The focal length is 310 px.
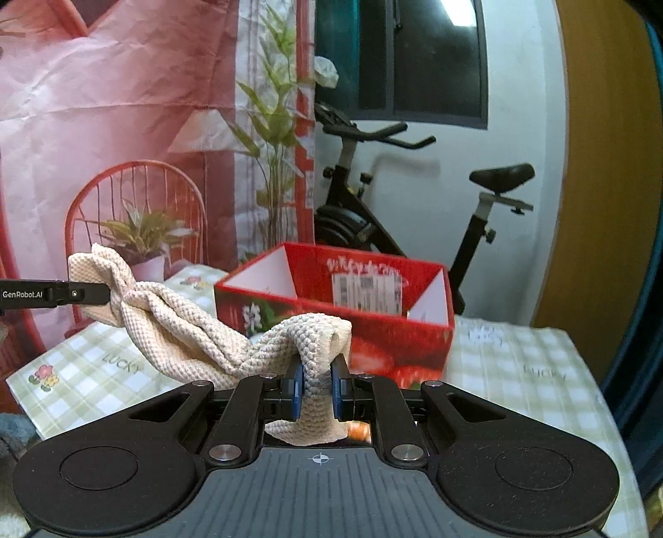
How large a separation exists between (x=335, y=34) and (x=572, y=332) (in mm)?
1914

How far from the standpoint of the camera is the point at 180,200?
734mm

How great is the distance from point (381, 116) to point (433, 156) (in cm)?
39.1

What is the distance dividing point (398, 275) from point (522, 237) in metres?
0.96

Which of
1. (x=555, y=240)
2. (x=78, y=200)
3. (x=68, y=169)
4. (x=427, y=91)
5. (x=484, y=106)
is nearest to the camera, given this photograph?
(x=68, y=169)

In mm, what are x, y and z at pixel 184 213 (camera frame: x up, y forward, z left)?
(204, 758, 357)

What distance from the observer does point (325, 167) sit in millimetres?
1237

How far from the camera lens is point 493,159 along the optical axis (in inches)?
42.69

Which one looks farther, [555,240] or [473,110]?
[473,110]

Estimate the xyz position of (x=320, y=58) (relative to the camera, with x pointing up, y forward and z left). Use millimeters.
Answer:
(1272, 1353, -18)

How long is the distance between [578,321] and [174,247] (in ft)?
3.58

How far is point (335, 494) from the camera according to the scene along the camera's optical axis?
0.150 ft

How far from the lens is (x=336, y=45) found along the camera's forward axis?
4.654 feet

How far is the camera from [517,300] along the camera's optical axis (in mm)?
1197

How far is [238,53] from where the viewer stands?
0.70 meters

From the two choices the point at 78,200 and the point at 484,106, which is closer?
the point at 78,200

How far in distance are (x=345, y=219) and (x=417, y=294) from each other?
0.78 metres

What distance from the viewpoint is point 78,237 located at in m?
0.53

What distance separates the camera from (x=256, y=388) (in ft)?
0.28

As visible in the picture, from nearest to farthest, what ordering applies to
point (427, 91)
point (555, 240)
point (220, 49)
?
point (555, 240) < point (220, 49) < point (427, 91)

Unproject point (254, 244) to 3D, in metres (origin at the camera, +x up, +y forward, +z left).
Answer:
(0.149, 1.014, 0.212)

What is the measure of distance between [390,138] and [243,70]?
0.74 meters

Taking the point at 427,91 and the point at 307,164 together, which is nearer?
the point at 307,164
